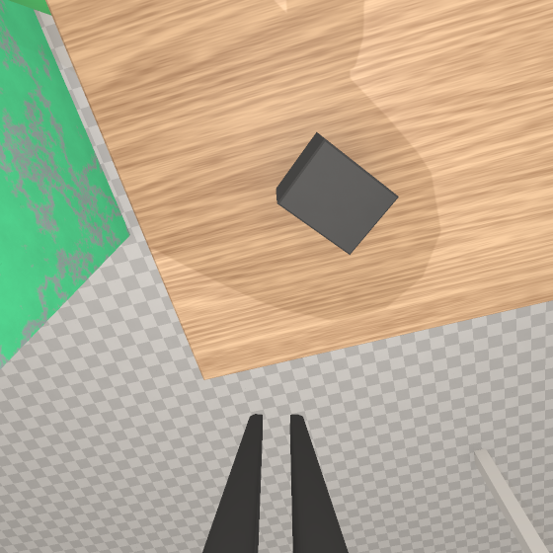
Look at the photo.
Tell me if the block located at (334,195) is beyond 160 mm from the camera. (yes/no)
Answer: Yes
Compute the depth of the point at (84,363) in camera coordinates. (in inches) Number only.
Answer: 53.4
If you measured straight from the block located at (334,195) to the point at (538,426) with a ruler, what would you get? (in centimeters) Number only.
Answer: 163.6
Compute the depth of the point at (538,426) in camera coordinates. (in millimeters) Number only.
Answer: 1507
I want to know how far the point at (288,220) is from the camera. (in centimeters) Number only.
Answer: 36.1
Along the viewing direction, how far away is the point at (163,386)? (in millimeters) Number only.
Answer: 1401
